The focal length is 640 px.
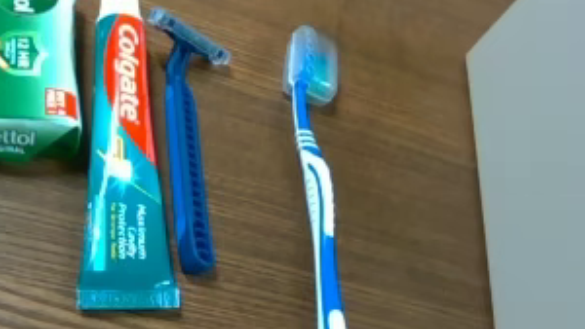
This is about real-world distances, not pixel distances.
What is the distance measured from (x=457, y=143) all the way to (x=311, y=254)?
0.370 feet

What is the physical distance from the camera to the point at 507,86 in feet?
1.03

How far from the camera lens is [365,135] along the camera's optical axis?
0.30 m

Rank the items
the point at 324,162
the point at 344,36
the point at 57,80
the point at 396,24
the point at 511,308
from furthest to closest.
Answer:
1. the point at 396,24
2. the point at 344,36
3. the point at 324,162
4. the point at 511,308
5. the point at 57,80

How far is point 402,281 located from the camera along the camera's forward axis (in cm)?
26.4

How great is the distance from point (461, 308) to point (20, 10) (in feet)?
0.69

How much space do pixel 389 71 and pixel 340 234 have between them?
11.0 cm

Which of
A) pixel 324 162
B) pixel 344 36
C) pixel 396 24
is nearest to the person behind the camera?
pixel 324 162

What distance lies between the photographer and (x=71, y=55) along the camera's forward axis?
0.23 m

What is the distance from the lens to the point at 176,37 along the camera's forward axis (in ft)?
0.89

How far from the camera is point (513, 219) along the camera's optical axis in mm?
278

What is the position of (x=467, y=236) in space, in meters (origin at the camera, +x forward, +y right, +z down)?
(0.293, 0.075, 0.031)

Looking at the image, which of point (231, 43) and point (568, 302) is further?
point (231, 43)

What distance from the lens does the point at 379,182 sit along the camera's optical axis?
0.29 meters

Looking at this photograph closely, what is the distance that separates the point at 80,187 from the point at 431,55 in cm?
21.4

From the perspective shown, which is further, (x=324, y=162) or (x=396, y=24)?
(x=396, y=24)

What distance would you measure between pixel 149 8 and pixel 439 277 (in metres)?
0.18

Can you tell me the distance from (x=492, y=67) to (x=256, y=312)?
183mm

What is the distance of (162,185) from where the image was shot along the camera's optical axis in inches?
9.48

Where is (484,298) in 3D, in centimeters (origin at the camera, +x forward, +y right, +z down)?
(27.6, 7.8, 5.5)

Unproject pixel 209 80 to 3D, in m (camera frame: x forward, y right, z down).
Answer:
(0.283, -0.038, -0.038)

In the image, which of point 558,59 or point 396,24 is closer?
point 558,59

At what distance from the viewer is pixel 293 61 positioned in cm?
29.5
